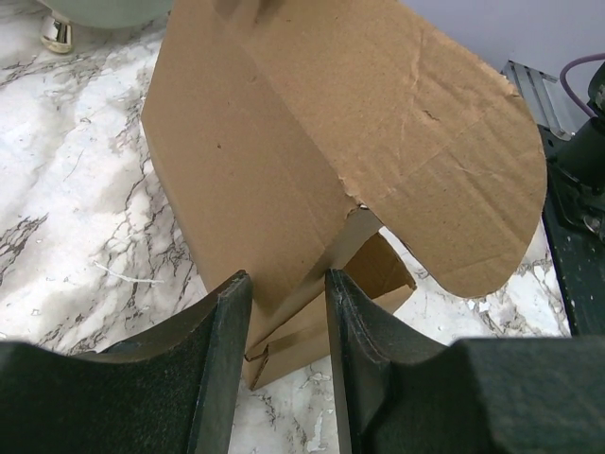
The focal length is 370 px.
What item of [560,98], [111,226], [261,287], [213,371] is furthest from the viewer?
[560,98]

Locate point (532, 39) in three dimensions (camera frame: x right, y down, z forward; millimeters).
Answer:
(374, -318, 604)

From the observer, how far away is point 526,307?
286mm

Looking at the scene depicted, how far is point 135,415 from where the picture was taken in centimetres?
5.4

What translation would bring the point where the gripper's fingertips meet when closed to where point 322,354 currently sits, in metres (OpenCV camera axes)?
(0.017, 0.051, 0.062)

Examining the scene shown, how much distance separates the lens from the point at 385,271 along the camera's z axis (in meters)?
0.220

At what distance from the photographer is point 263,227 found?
0.148m

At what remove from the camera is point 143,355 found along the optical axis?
0.066 meters

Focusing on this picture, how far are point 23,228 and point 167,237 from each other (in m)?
0.084

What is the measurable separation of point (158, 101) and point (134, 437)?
212 mm

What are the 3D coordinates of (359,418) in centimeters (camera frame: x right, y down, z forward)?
(1.0, 3.5, 6.9)

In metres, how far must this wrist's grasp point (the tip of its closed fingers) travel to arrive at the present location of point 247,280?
0.021

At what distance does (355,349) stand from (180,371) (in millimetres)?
34

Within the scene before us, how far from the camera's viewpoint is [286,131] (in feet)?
0.444

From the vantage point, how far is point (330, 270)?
0.137 m

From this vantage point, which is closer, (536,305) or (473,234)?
(473,234)

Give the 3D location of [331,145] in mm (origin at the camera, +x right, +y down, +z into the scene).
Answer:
(8, -28, 120)

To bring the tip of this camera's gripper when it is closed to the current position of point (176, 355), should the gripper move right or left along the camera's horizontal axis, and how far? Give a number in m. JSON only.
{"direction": "left", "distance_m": 0.017}

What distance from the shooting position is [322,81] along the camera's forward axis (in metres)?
0.126

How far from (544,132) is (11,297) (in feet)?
1.902

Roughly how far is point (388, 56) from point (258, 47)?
60 millimetres

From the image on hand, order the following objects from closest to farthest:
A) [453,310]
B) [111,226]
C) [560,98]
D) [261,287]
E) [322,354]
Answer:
1. [261,287]
2. [322,354]
3. [111,226]
4. [453,310]
5. [560,98]

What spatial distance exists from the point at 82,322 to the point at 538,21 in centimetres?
73.4

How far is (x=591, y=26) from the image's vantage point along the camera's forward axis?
1.879 ft

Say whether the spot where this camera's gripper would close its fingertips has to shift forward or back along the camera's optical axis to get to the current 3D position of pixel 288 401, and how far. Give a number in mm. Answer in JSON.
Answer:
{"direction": "forward", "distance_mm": 49}

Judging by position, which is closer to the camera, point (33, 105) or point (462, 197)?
point (462, 197)

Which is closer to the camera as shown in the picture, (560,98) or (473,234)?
(473,234)
